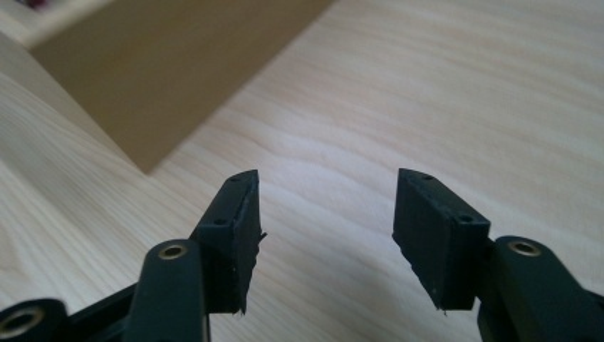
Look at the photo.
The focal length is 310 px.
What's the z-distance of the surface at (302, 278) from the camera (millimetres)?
The camera is 122 millimetres from the surface at (302, 278).
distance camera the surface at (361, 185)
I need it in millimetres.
142 millimetres or so.
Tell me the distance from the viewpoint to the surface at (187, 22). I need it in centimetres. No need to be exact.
Depth: 13 centimetres.
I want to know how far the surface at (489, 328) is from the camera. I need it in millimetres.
65 millimetres or so.
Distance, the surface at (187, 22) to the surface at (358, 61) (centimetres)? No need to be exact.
~10 centimetres
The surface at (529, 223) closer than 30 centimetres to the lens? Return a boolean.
True
